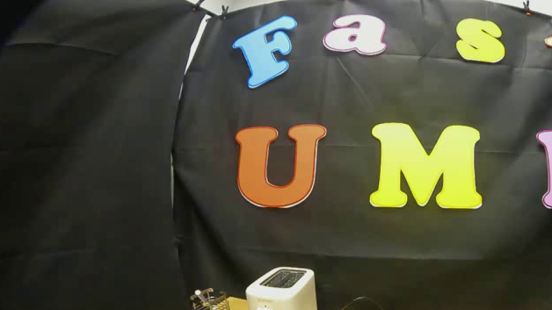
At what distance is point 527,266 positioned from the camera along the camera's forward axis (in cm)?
50.1

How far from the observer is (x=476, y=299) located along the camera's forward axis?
0.549 m

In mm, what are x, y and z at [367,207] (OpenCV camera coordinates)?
(261, 170, 757)

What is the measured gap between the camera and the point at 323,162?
2.754ft

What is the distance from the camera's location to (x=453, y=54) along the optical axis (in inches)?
29.85

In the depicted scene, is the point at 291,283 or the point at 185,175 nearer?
the point at 291,283

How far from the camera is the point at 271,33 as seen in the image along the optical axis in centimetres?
104.4

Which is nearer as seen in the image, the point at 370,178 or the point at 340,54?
the point at 370,178

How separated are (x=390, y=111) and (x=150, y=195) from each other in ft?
2.732

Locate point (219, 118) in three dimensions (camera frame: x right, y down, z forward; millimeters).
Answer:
(-208, -149, 992)

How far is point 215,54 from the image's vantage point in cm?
108.6

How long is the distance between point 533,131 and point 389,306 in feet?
2.551

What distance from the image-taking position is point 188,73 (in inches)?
43.02

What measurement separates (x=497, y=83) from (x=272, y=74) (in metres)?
0.757

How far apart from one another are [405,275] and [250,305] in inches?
17.68

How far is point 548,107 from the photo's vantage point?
583 millimetres

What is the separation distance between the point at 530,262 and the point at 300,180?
2.534ft

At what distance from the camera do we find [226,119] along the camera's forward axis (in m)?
0.983

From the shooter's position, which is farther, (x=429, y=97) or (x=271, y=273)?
(x=429, y=97)

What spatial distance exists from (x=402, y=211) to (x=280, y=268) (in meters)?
0.390

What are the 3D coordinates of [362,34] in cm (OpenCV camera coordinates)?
(25.9, -50.6, 90.3)
